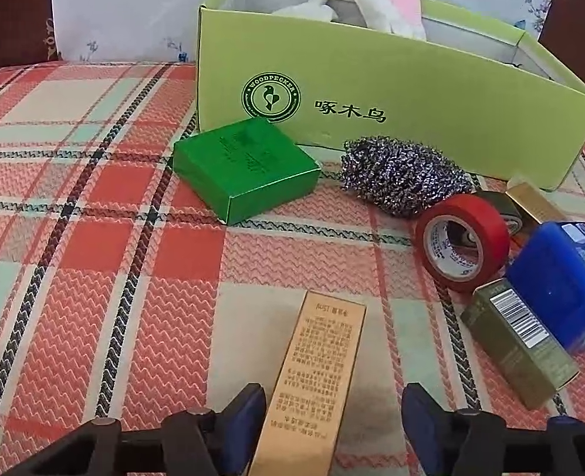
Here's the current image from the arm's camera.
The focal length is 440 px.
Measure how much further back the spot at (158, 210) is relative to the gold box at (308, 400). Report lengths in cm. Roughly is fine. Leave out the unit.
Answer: 10
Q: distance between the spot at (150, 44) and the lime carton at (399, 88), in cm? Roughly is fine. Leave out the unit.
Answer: 26
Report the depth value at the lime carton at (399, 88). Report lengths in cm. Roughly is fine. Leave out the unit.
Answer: 25
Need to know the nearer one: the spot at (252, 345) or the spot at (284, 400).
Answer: spot at (284, 400)
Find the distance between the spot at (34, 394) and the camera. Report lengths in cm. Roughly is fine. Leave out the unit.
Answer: 15
